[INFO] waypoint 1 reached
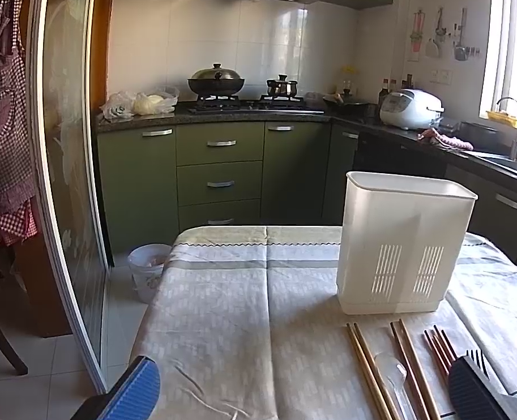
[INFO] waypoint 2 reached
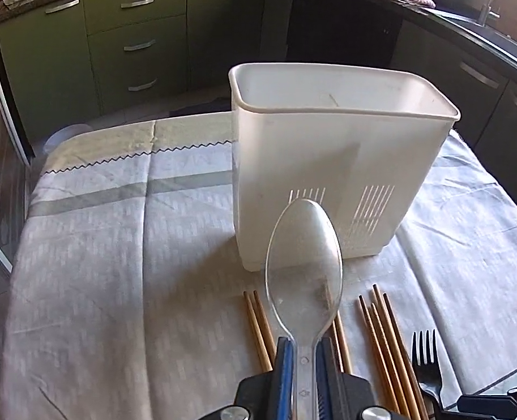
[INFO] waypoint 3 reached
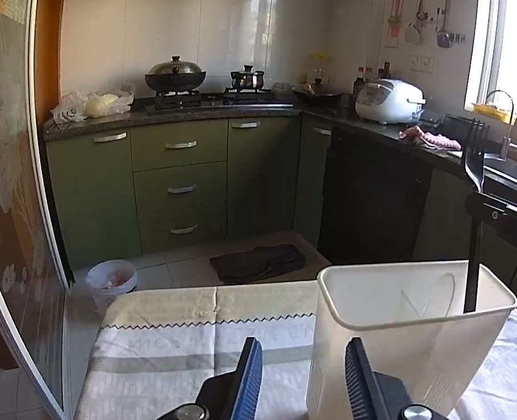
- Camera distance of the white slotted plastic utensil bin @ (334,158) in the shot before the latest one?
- 0.21 m, roughly.
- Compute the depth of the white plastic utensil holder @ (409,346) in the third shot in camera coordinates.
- Estimated at 0.19 m.
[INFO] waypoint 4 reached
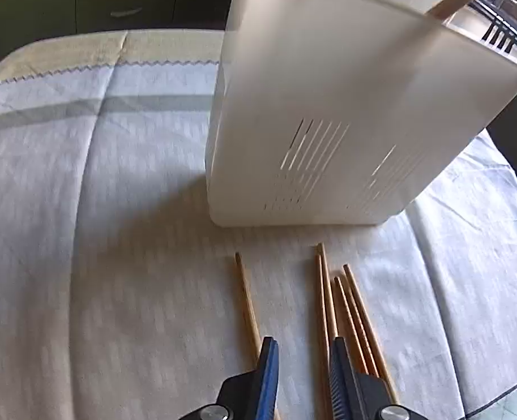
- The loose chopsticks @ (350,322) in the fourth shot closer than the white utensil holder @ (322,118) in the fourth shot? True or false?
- false
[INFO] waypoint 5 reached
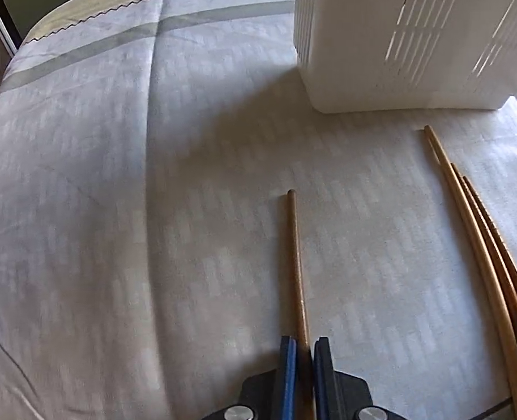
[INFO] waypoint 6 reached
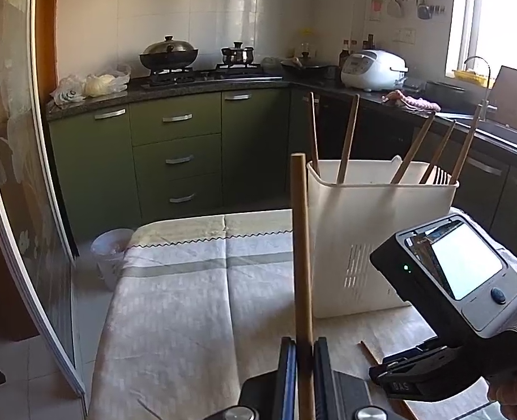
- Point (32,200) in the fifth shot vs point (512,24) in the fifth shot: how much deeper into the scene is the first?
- 0.05 m behind.
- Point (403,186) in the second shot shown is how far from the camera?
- I'd say 0.24 m.
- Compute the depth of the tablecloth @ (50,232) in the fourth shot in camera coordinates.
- Approximately 0.19 m.
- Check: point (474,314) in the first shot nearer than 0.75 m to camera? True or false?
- true
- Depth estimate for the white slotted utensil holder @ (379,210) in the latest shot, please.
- I'd say 0.30 m.
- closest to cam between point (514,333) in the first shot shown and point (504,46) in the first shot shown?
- Point (514,333) in the first shot shown is nearer.
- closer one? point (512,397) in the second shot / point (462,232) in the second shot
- Point (512,397) in the second shot is closer.
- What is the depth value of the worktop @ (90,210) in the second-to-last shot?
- Estimated at 0.16 m.
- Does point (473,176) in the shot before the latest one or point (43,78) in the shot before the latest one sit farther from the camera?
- I think point (43,78) in the shot before the latest one.
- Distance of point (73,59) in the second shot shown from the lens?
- Estimated at 1.34 m.
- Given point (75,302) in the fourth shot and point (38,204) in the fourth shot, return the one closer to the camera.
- Point (75,302) in the fourth shot.
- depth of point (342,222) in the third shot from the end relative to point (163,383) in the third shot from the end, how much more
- The gap is 0.07 m.
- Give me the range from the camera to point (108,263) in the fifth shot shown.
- The camera is 0.14 m from point (108,263) in the fifth shot shown.
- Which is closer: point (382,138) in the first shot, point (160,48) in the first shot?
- It's point (382,138) in the first shot.
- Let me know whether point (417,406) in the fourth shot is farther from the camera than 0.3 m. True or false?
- false
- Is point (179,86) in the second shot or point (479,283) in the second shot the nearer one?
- Point (479,283) in the second shot is the nearer one.
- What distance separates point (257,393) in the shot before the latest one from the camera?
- Its depth is about 0.09 m.
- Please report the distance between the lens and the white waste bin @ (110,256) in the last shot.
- Maybe 1.42 m.
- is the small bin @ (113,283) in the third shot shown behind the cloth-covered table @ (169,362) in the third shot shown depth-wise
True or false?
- true
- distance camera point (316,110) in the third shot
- The depth is 1.76 m.
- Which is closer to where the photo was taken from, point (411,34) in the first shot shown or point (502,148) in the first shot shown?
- It's point (502,148) in the first shot shown.
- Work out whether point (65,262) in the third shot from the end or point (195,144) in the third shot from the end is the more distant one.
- Point (195,144) in the third shot from the end is the more distant one.
